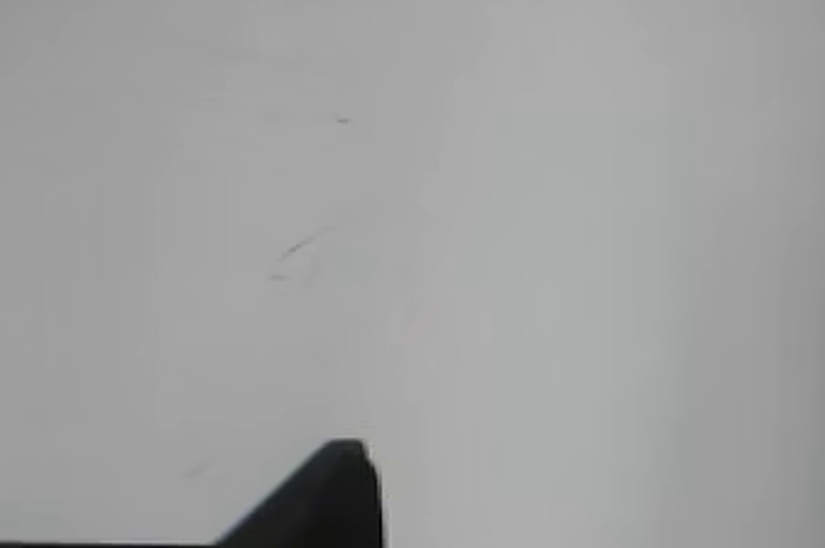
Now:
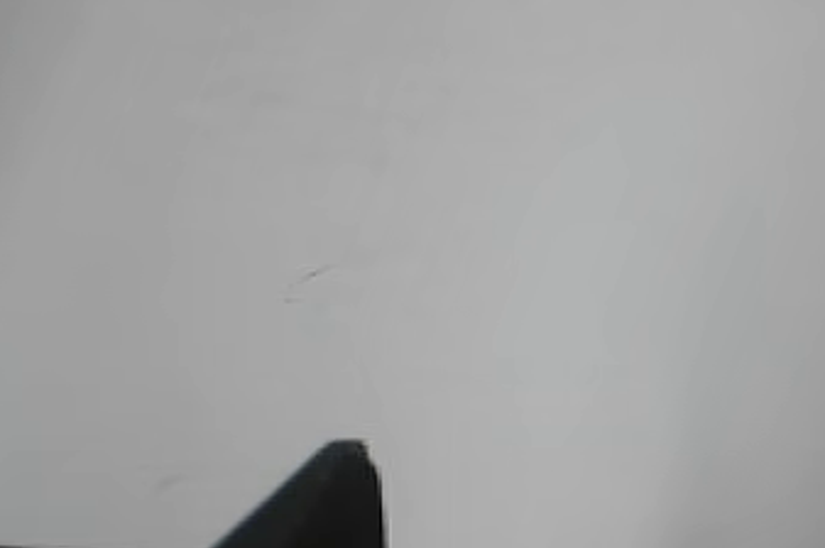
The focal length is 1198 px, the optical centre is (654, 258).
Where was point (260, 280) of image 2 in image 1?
[249, 263]
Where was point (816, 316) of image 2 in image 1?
[795, 269]
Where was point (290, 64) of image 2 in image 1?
[242, 19]
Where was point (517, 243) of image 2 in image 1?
[497, 208]
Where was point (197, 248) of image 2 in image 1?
[180, 233]
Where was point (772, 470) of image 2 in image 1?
[760, 430]
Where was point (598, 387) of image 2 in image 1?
[590, 356]
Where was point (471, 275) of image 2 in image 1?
[455, 245]
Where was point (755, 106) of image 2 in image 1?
[724, 39]
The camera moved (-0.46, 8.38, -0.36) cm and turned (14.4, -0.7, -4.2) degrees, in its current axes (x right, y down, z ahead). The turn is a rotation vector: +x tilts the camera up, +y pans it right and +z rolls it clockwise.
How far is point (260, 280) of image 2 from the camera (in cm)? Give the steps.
In image 1: (249, 263)
Lens distortion: small
Without the rotation = (249, 263) rotated by (-14.4, 0.7, 4.2) degrees = (243, 539)
Parallax in y = 539 - 280 = 259 px
Pixels from centre = 539 - 258 = 281 px
Depth = (focal length · move down - pixels from centre · move ahead) / parallax = (1198 · 8.38 - 281 · (-0.36)) / 259 = (10039.24 - (-101.16)) / 259 = 10140.4 / 259 = 39.2 cm
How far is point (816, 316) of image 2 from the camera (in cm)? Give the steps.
In image 1: (795, 269)
Lens distortion: small
Without the rotation = (795, 269) rotated by (-14.4, 0.7, 4.2) degrees = (803, 589)
Parallax in y = 589 - 316 = 273 px
Pixels from centre = 589 - 258 = 331 px
Depth = (focal length · move down - pixels from centre · move ahead) / parallax = (1198 · 8.38 - 331 · (-0.36)) / 273 = (10039.24 - (-119.16)) / 273 = 10158.4 / 273 = 37.2 cm
